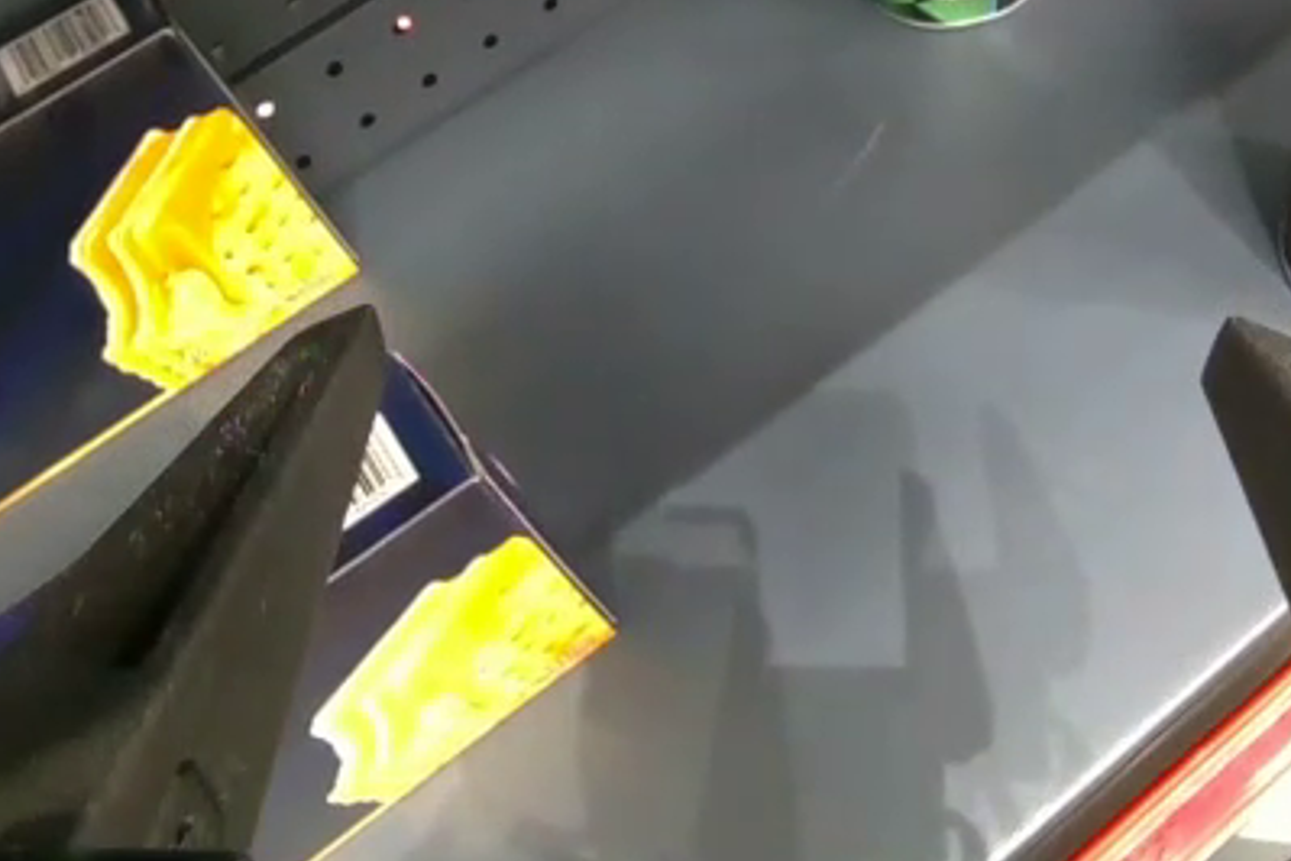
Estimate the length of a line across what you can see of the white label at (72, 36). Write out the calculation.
Physical span ≈ 3.0 cm
Endpoints: (7, 76), (118, 9)
Span in pixels = √((118 - 7)² + (76 - 9)²) = 130 px
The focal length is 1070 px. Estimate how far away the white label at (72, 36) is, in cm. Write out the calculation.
Distance from the camera = focal length × physical span / span in pixels = 1070 × 3.0 / 130 = 24.7 cm
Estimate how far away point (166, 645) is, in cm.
7.8
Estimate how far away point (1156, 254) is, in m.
0.31
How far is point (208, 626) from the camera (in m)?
0.08
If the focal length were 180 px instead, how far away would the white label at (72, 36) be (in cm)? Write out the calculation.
Distance from the camera = focal length × physical span / span in pixels = 180 × 3.0 / 130 = 4.2 cm
